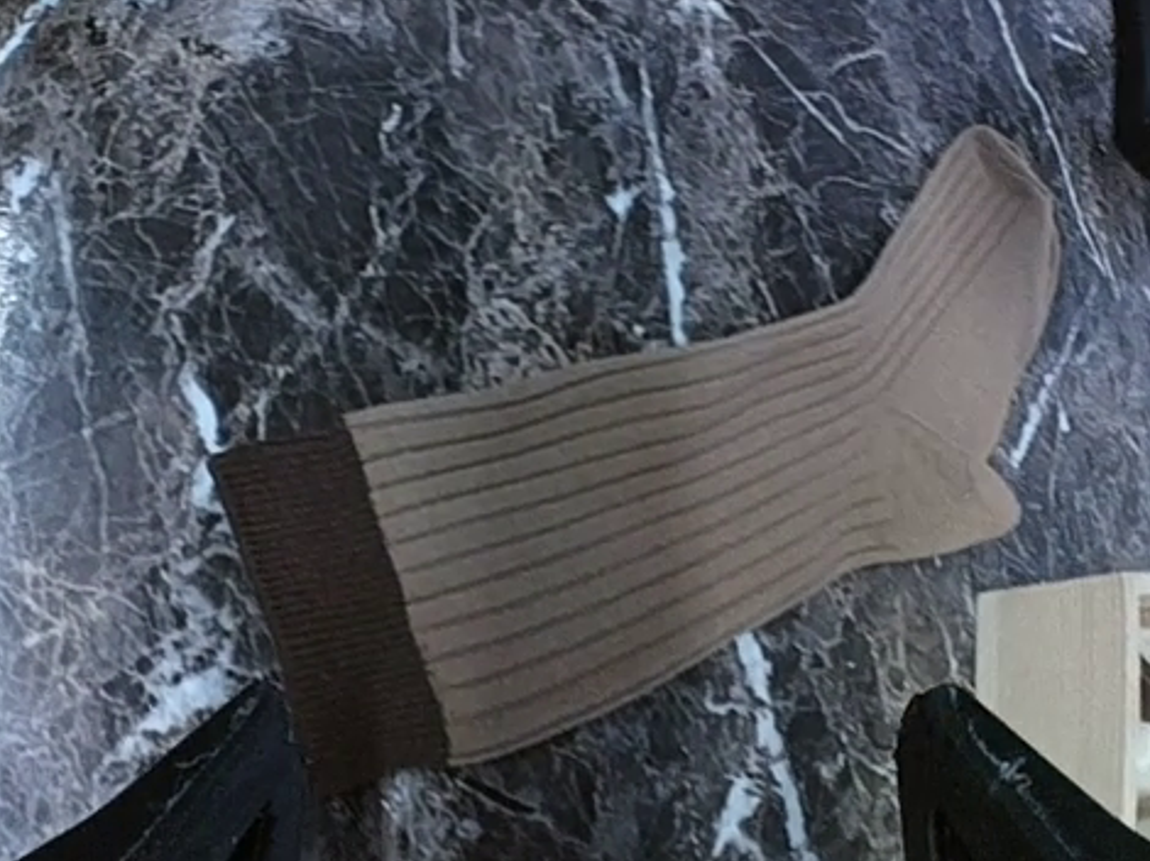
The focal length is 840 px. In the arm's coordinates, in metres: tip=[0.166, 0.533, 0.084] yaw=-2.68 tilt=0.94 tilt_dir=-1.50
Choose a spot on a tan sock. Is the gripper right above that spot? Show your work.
Tan sock: at (488, 568)
Spot straight below the gripper: (441, 703)
Offset right in the image ≈ 0.009 m
Offset up in the image ≈ 0.028 m
Image right, in the arm's axes = (cos(yaw), sin(yaw)) = (cos(-2.68), sin(-2.68)) = (-0.895, -0.445)
Image up, in the arm's axes = (-sin(yaw), cos(yaw)) = (0.445, -0.895)
Move = offset right × image right + offset up × image up = 0.009 × (-0.895, -0.445) + 0.028 × (0.445, -0.895) = (0.004, -0.029) m
Goal = tip + move = (0.166, 0.533) + (0.004, -0.029) = (0.170, 0.504) m
Distance to move = √(0.004² + (-0.029)²) = 0.029 m
Lined up (within 0.02 m)? 0.029 ≥ 0.02, so no
